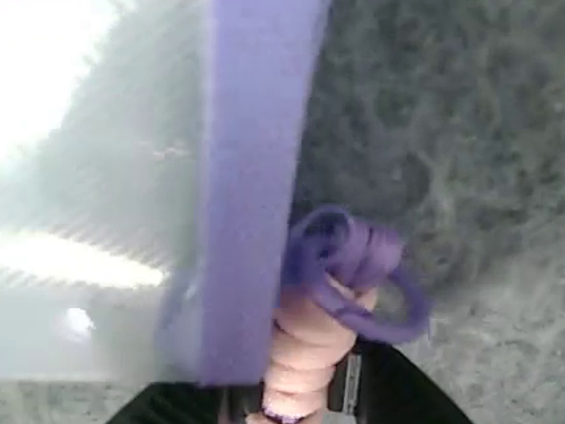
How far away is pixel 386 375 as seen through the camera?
10.8cm

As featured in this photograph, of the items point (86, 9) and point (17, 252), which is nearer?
point (86, 9)

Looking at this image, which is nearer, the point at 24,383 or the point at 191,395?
the point at 191,395

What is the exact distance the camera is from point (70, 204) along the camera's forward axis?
10.4cm

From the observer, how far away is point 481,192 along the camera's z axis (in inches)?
4.07

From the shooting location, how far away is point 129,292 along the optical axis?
0.371 ft

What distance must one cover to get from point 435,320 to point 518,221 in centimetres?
2.7

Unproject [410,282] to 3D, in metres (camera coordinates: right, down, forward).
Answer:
(0.024, 0.013, 0.111)

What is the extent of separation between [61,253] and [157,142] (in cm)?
2.8

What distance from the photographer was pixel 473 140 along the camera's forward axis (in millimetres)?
98

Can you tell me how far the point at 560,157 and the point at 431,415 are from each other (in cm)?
4.9

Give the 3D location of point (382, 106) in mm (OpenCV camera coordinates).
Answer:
(16, -17, 95)

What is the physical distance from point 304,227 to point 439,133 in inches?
1.08

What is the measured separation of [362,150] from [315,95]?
1.2cm

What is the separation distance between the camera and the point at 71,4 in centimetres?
8.8

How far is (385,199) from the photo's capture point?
10.4 centimetres

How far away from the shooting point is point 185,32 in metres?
0.090

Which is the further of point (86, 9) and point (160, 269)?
point (160, 269)

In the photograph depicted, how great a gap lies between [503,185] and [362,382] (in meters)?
0.044

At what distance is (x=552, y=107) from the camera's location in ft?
0.313

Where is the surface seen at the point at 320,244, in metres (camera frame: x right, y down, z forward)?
(0.006, 0.005, 0.099)
